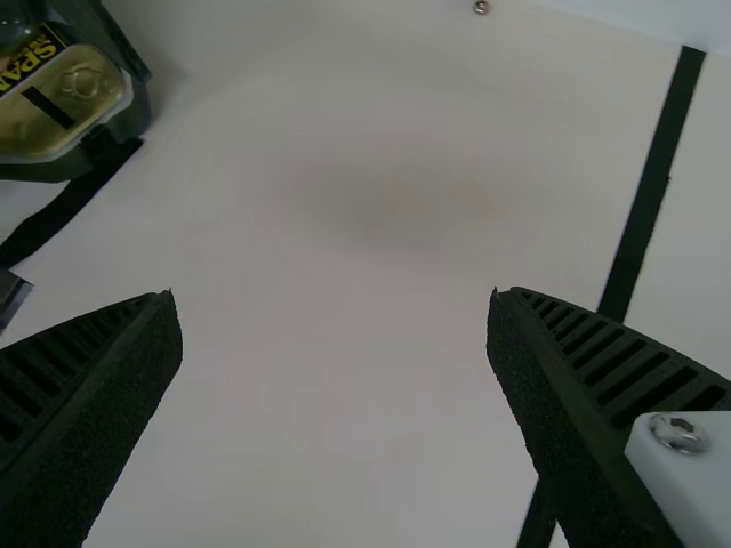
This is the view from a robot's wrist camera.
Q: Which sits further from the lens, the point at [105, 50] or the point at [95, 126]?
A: point at [95, 126]
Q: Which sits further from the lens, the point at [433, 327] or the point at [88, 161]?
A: point at [88, 161]
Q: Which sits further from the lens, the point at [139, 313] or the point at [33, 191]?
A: point at [33, 191]
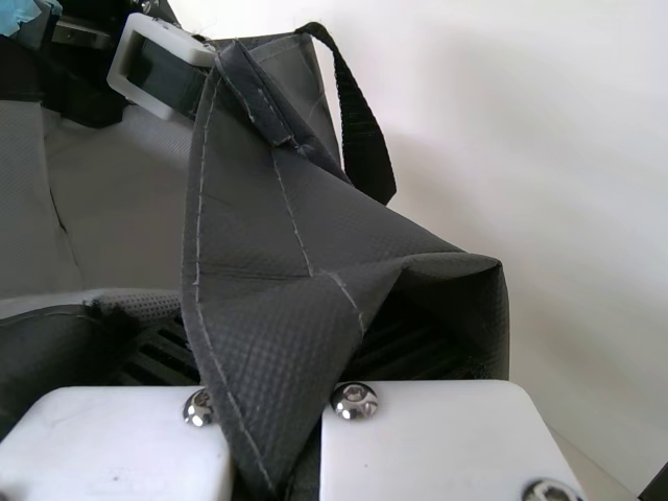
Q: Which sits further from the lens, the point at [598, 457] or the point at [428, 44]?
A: point at [598, 457]
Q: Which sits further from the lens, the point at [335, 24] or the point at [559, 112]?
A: point at [335, 24]
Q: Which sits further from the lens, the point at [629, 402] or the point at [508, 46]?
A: point at [629, 402]
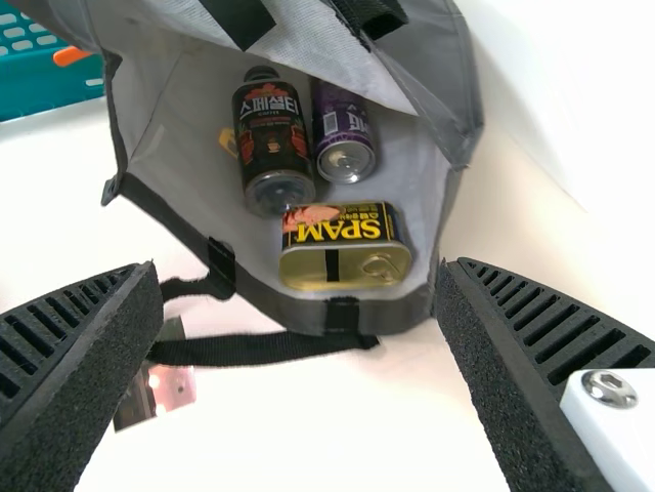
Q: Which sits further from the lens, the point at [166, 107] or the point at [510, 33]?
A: point at [510, 33]
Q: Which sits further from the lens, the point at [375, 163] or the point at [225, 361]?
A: point at [375, 163]
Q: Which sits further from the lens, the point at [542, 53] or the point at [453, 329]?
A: point at [542, 53]
